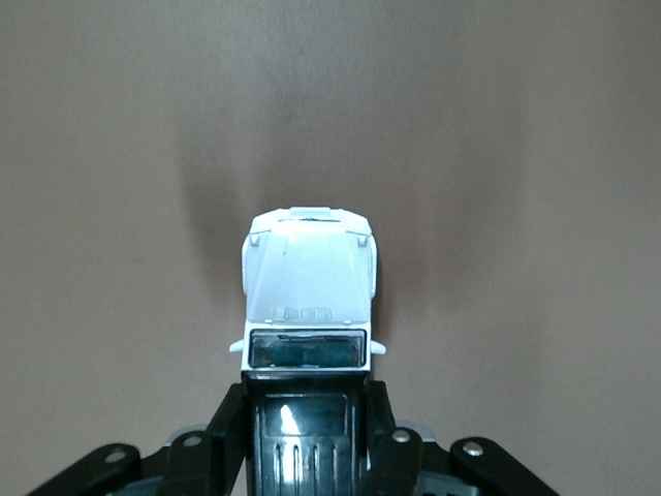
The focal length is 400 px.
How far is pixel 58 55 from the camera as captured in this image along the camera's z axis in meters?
0.155

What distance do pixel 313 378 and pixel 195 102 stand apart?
115 mm

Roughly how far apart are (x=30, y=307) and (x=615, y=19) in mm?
266

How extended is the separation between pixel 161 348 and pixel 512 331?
0.155 meters

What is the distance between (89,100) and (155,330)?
9.8cm

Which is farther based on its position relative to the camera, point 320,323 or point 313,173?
point 313,173

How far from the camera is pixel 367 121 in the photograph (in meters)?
0.158

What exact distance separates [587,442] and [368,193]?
0.503 ft

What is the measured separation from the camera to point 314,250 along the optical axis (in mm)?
141

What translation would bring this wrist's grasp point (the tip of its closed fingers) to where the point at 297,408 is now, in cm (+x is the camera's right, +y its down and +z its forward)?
(-0.2, -0.9, -2.8)

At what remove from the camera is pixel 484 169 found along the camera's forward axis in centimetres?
16.1

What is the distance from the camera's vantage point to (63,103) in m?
0.159

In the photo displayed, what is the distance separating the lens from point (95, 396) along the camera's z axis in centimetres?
18.3

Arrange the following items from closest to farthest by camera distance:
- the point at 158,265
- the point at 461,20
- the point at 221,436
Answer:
the point at 221,436
the point at 461,20
the point at 158,265

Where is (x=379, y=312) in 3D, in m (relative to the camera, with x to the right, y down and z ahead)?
(0.020, 0.026, 0.173)

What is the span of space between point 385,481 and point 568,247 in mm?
128

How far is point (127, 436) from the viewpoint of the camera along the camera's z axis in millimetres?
187

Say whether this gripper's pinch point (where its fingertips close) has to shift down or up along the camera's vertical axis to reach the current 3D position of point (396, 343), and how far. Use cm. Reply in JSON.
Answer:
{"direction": "up", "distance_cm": 2.2}

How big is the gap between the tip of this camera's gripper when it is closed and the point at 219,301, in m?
0.058

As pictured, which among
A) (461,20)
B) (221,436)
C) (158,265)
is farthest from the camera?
(158,265)

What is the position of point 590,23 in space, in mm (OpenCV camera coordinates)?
(97, -87, 150)

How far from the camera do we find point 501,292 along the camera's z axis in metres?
0.171

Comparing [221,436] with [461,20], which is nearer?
[221,436]

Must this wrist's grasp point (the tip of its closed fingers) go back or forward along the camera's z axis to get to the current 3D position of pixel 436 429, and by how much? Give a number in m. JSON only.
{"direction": "forward", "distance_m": 0.019}

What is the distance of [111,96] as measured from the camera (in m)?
0.158

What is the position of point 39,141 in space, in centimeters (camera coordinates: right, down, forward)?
(-12.0, -4.5, 16.2)

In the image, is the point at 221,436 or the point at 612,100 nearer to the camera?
the point at 221,436
